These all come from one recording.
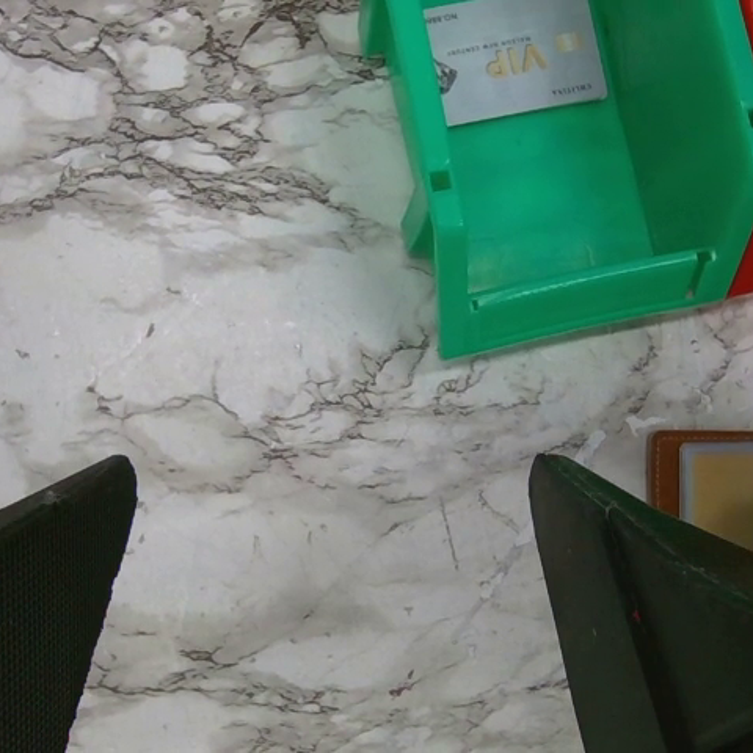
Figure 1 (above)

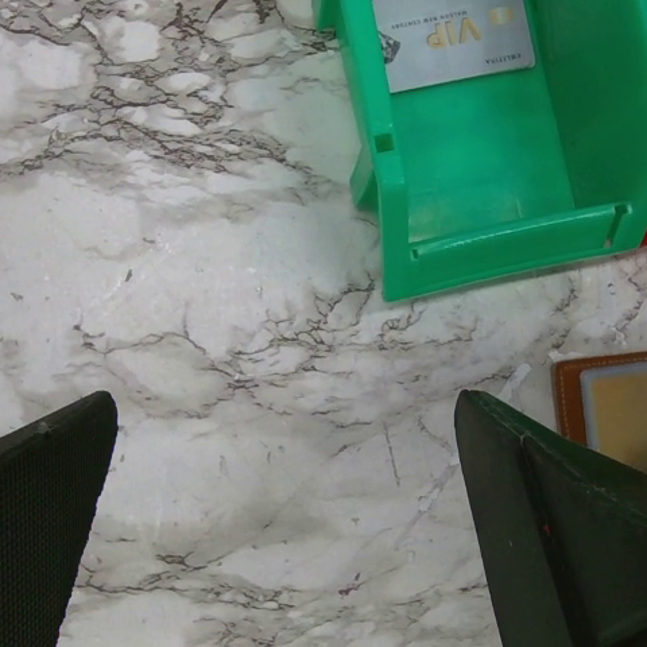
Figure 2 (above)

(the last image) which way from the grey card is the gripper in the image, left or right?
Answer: left
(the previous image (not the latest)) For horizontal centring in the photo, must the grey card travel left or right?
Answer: left
